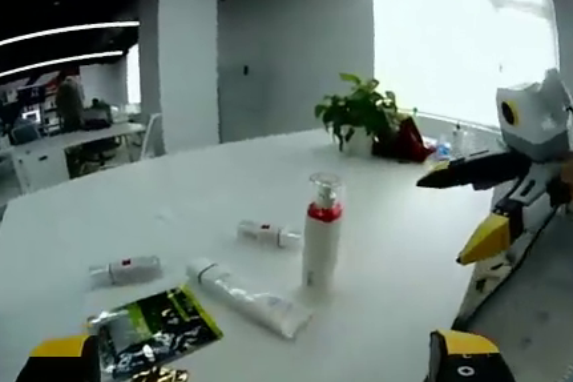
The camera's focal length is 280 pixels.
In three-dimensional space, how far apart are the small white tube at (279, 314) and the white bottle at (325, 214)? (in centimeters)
Approx. 13.5 cm.

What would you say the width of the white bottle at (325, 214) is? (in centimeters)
Approx. 4.4 cm.

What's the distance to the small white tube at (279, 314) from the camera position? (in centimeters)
Approx. 33.3 cm.

